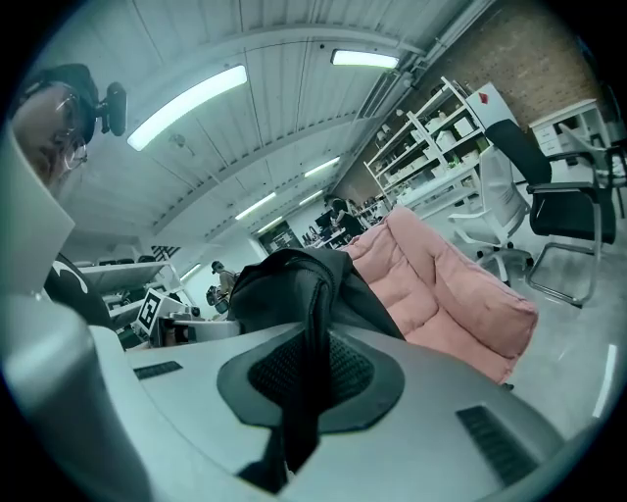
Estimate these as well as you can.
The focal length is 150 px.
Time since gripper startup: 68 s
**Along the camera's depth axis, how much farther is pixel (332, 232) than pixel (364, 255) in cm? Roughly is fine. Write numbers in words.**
two hundred forty-six centimetres

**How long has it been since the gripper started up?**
It has been 68 s since the gripper started up.

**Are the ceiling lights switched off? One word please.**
No

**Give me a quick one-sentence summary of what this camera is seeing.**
A fisheye view of a workshop-like room with a pink padded chair, dark fabric in front of it, other chairs, storage shelves, long ceiling lights and a few people.

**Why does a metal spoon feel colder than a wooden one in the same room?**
Metal conducts heat away from your hand faster than wood does, so it feels colder even at the same temperature.

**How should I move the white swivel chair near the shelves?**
Hold it by the frame or backrest and roll it slowly on its casters, keeping clear of the chair next to it.

